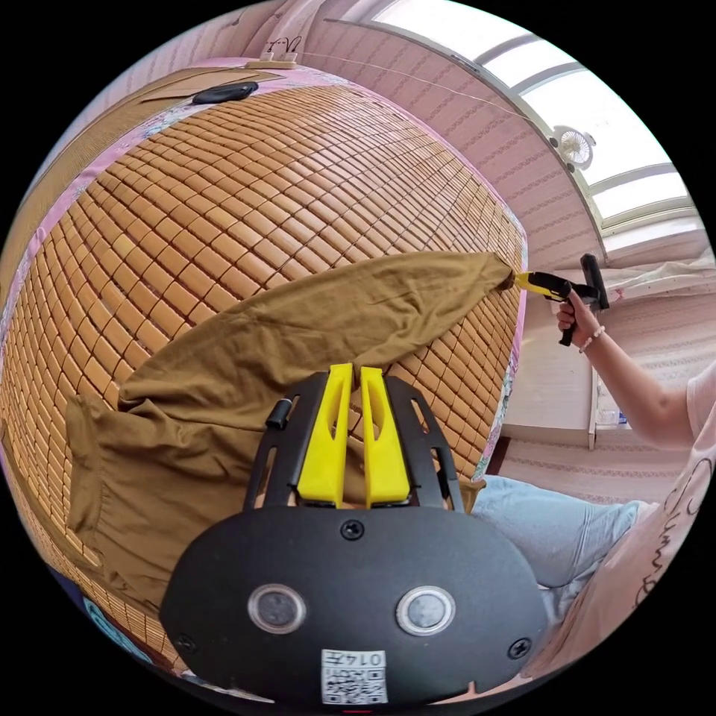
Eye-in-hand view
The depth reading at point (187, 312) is 16.2 cm.
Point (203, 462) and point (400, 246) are 35.8 cm apart.
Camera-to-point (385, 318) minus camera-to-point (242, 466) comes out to 8.0 cm.
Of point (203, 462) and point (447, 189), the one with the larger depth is point (447, 189).
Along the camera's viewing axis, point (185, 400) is 14.8 cm out.
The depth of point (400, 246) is 27.8 cm.
